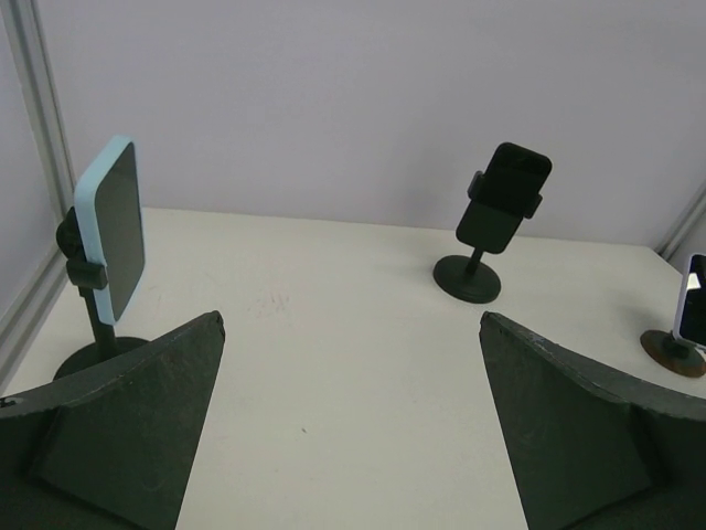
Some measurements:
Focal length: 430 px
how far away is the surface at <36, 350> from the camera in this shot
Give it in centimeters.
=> about 47.1 centimeters
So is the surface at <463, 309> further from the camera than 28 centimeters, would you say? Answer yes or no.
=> yes
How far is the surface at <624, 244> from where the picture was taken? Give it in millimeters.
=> about 949 millimeters
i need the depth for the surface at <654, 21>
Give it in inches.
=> about 26.2 inches
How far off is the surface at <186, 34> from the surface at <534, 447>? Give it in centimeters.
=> about 66.5 centimeters
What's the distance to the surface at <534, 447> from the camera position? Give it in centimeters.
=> about 10.5 centimeters
